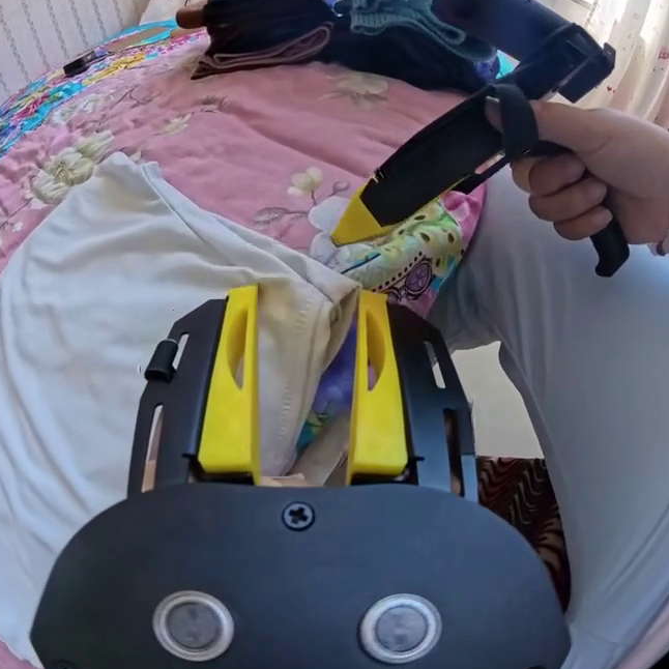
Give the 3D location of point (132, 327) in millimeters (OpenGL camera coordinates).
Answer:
(-158, 0, -196)

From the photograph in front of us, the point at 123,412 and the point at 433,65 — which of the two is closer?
the point at 123,412

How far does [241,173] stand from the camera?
0.278m

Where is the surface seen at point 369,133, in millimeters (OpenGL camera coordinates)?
(49, 254, -314)

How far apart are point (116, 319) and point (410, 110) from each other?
47.9 cm

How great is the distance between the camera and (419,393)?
0.083 meters

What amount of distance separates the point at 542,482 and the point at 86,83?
4.837 ft

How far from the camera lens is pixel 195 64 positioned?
44.3cm

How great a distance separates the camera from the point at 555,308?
8.27 inches

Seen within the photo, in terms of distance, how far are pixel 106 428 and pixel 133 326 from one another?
8.2 cm

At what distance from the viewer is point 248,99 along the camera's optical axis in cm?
33.8

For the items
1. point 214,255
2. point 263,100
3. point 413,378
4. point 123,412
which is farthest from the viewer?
point 263,100

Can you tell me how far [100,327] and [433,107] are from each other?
1.788 ft

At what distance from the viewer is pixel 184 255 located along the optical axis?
8.59 inches

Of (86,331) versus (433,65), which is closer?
(86,331)

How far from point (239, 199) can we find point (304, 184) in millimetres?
70

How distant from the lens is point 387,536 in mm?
49

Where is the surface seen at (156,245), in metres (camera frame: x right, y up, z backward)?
(-0.156, 0.073, -0.217)

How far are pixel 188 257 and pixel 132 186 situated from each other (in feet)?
0.407

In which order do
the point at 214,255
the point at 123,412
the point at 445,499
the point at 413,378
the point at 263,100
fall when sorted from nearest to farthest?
the point at 445,499, the point at 413,378, the point at 123,412, the point at 214,255, the point at 263,100

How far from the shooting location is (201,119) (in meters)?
0.327

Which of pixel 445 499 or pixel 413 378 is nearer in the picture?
pixel 445 499

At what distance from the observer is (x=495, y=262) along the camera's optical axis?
0.868 feet
